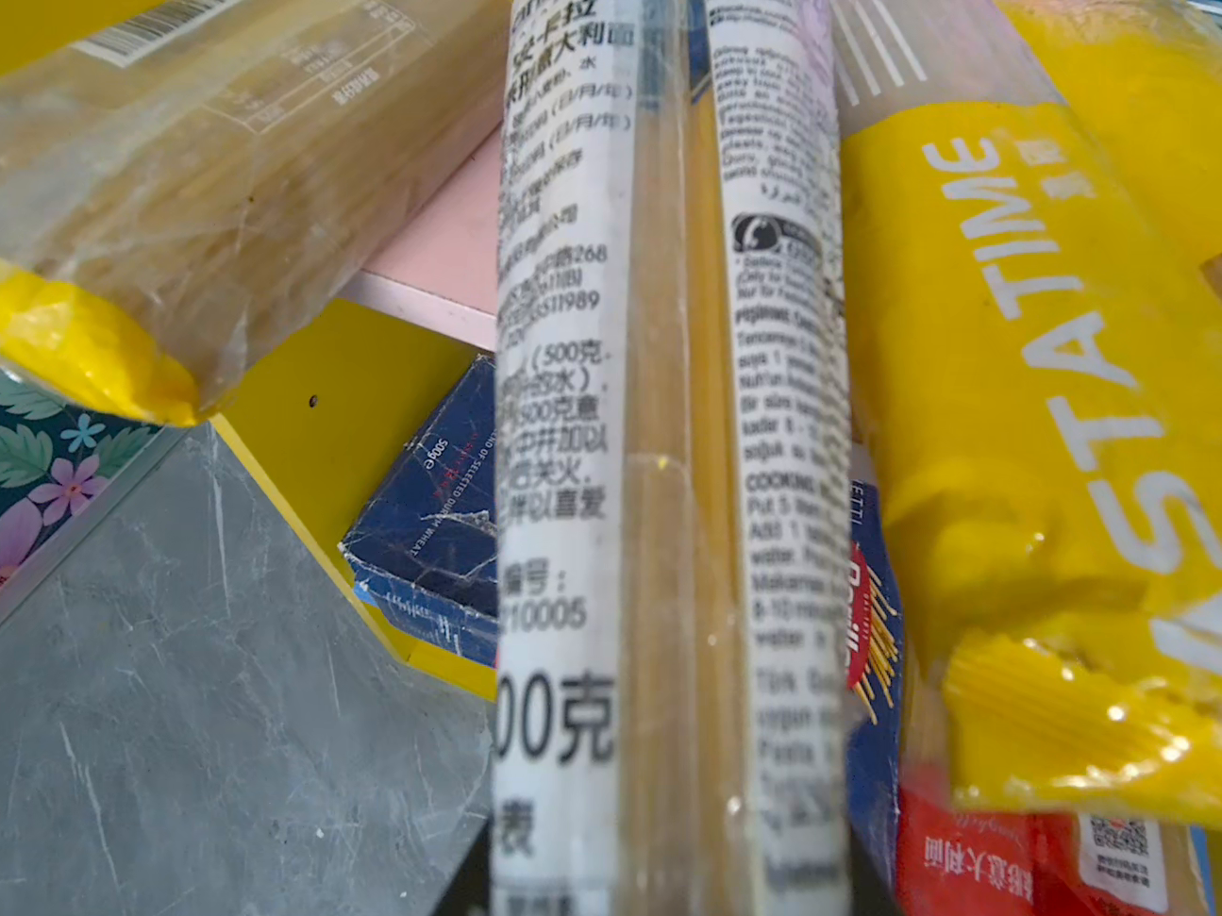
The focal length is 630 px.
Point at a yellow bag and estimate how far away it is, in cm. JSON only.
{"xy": [36, 199], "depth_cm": 10.9}
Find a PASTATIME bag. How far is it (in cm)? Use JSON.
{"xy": [1086, 424], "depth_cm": 9.7}
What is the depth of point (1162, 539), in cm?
8.6
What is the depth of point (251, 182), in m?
0.12
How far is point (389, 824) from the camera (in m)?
0.43
